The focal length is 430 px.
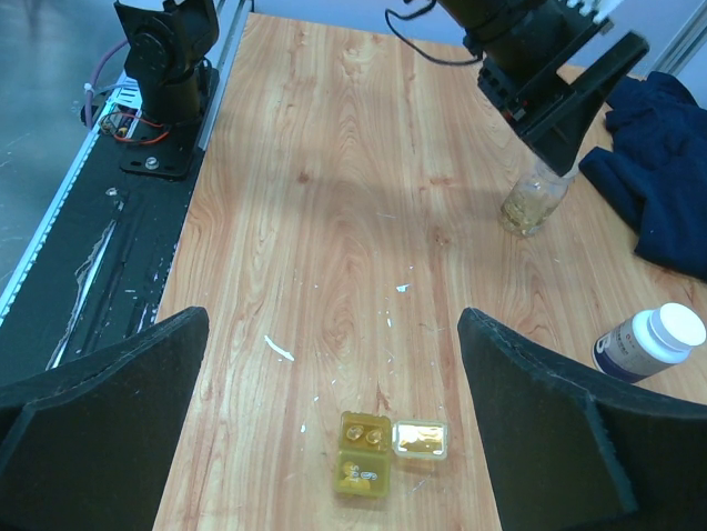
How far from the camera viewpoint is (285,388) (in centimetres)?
36.2

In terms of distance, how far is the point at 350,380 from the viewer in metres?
0.375

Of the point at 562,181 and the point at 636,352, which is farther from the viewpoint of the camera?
the point at 562,181

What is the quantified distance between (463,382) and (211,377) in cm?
22.0

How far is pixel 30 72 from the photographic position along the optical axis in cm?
51.3

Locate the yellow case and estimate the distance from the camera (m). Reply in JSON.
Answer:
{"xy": [364, 461], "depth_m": 0.318}

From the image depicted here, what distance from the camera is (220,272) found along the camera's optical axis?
0.412 metres

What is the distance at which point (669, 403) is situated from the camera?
0.226 feet

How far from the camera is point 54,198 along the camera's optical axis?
423 millimetres

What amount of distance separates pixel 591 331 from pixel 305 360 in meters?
0.294

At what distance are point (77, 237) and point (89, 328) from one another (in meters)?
0.098

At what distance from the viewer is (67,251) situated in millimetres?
393

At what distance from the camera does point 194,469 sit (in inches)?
12.52

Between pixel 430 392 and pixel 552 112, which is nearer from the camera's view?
pixel 552 112

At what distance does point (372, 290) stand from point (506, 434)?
1.060 feet

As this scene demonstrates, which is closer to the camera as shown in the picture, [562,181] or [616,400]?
[616,400]

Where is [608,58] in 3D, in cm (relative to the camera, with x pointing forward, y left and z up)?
(30.7, -18.4, 14.9)

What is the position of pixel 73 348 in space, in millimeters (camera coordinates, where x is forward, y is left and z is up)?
(350, 230, -68)
